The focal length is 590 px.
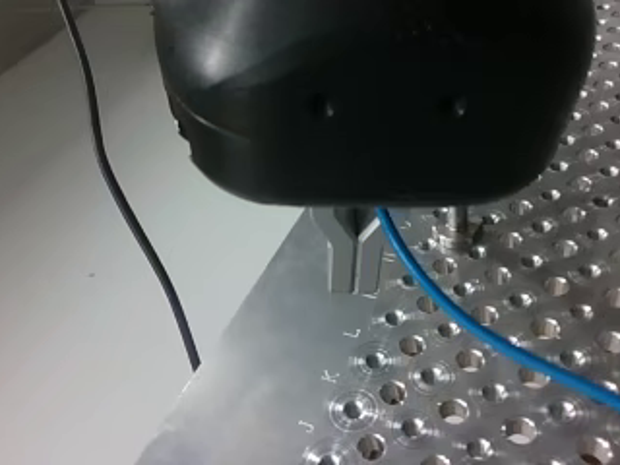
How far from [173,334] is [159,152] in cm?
70.0

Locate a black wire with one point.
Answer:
(134, 223)

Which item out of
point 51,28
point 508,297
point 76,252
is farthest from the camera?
point 51,28

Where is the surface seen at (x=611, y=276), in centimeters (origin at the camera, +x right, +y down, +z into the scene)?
(10.8, 1.6, 21.2)

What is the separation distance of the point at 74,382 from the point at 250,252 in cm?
43.2

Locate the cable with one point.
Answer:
(493,336)

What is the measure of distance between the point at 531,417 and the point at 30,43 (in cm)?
297.1

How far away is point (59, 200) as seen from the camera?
5.275 feet

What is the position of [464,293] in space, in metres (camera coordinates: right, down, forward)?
(0.058, 0.023, 0.222)

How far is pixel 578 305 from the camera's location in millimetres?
206

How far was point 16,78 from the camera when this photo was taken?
2.353m

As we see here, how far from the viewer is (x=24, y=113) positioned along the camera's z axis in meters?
2.094

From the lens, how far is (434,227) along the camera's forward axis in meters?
0.248

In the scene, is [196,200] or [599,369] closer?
[599,369]

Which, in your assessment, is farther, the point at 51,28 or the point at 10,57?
the point at 51,28

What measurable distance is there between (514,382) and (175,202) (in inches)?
53.52

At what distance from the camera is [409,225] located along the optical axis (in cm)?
25.4

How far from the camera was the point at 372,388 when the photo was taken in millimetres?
198

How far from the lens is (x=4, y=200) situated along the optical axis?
5.493 feet
